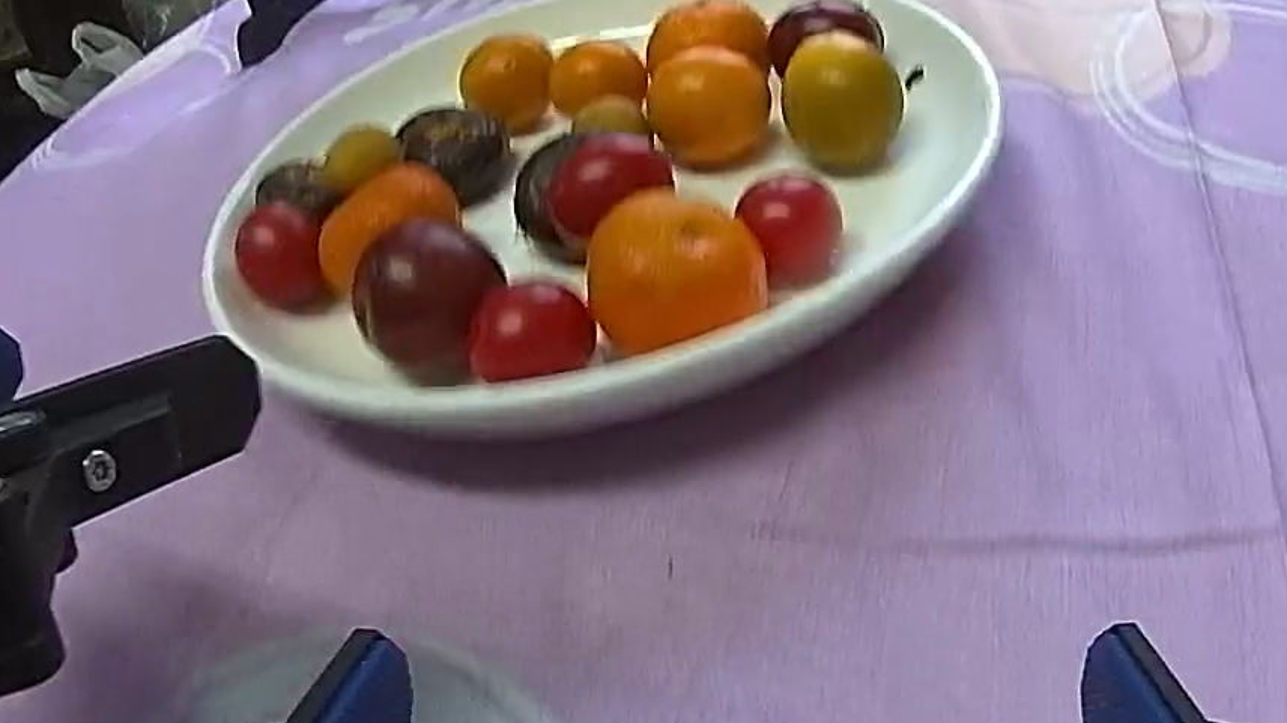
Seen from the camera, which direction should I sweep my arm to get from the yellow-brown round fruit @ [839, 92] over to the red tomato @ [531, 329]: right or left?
Left.
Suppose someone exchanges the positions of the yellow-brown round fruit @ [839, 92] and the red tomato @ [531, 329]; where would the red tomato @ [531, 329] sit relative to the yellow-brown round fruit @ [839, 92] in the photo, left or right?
Right.
